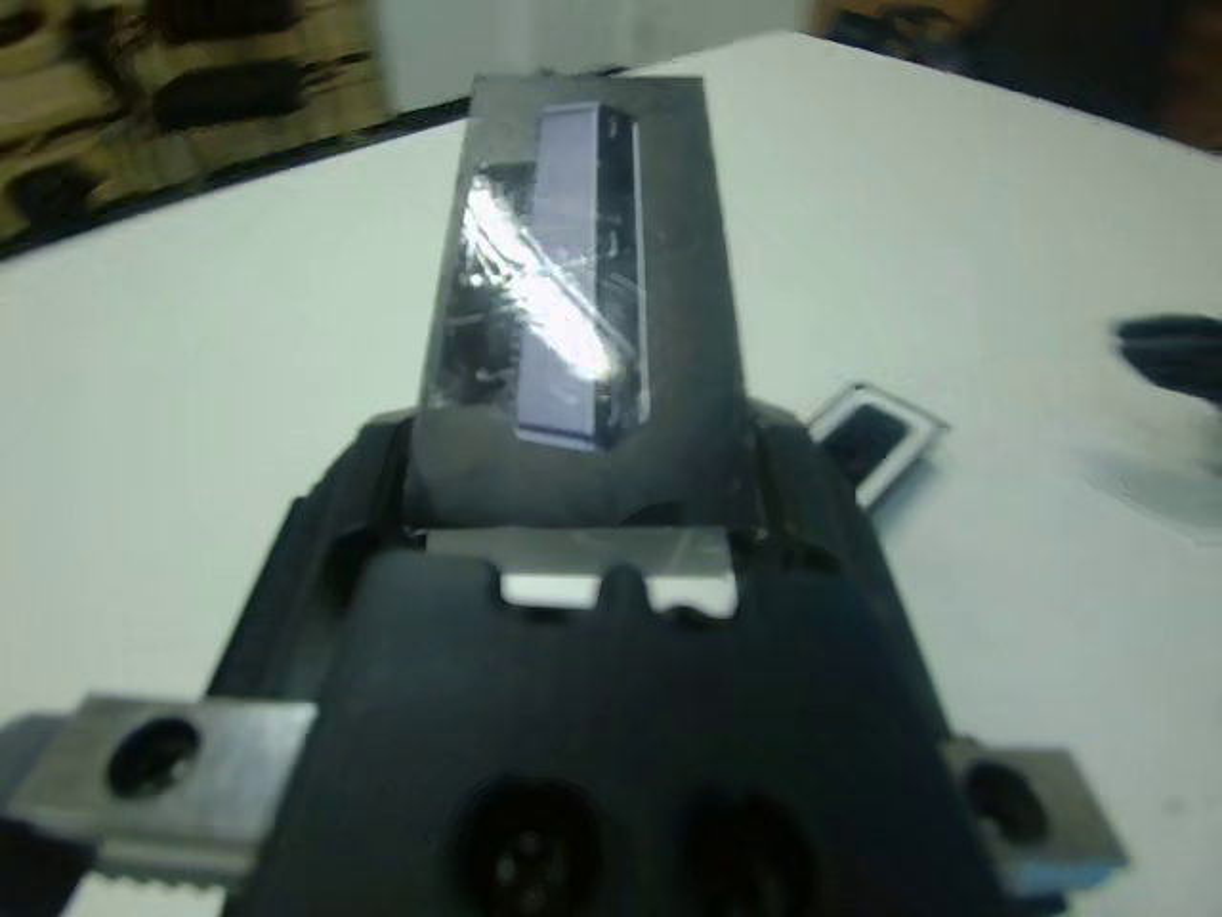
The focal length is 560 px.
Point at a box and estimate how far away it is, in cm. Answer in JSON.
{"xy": [583, 400], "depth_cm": 9.3}
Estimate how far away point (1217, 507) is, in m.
0.266
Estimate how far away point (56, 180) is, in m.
1.924
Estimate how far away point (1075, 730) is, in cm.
20.6
